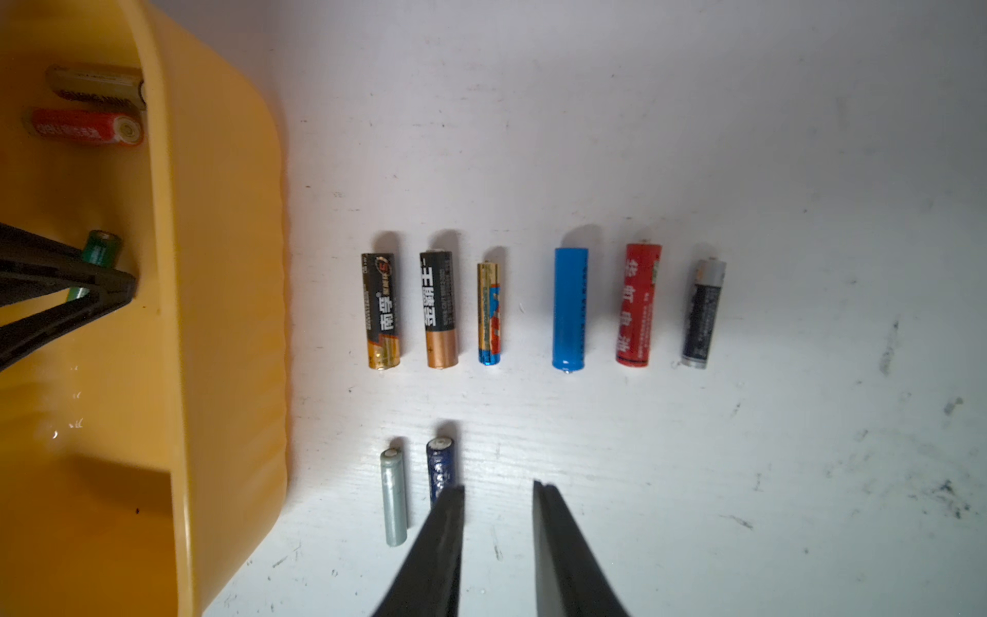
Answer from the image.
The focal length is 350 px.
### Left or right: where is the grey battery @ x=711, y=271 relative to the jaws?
Right.

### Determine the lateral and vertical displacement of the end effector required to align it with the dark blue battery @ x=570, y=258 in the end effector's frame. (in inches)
1.2 in to the right, 1.6 in up.

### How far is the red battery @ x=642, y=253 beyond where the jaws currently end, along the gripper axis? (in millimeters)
~68 mm.

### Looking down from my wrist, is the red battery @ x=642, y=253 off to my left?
No.

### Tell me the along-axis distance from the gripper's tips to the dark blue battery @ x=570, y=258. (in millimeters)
~71 mm.

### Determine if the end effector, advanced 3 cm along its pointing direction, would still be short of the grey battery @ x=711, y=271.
Yes.

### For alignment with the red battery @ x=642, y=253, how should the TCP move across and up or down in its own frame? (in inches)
2.3 in to the right, 1.8 in up.

